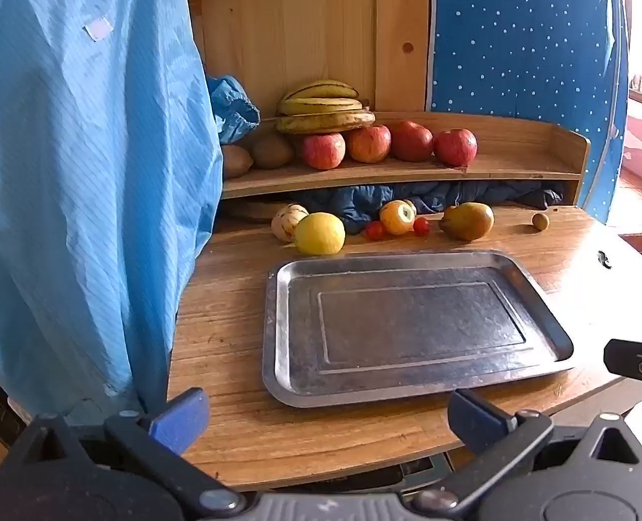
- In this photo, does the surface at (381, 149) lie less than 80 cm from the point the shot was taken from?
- Yep
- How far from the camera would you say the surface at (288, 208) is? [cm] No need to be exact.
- About 48 cm from the camera.
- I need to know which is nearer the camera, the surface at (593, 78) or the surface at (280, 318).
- It looks like the surface at (280, 318) is nearer.
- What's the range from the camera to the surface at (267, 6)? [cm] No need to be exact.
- The surface at (267, 6) sits about 47 cm away.
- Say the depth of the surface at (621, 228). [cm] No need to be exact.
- 126 cm from the camera.
